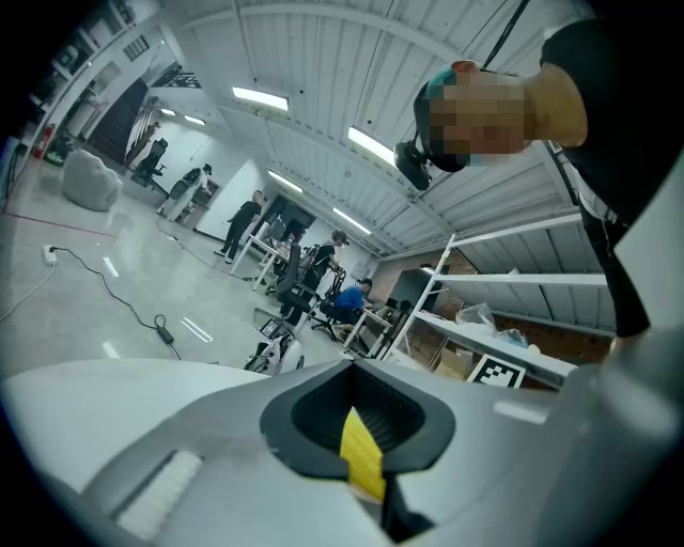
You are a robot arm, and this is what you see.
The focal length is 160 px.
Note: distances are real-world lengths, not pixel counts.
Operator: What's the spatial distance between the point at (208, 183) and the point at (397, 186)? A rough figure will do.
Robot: 407 centimetres.
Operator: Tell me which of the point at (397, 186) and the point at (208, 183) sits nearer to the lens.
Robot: The point at (397, 186).
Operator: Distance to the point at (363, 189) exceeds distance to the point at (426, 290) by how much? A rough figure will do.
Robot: 164 centimetres.
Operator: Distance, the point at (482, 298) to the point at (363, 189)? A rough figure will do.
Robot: 296 centimetres.
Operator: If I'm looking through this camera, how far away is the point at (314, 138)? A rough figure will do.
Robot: 218 centimetres.
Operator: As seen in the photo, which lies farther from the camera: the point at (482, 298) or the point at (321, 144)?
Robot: The point at (321, 144).
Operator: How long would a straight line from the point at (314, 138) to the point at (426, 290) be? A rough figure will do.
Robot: 286 centimetres.
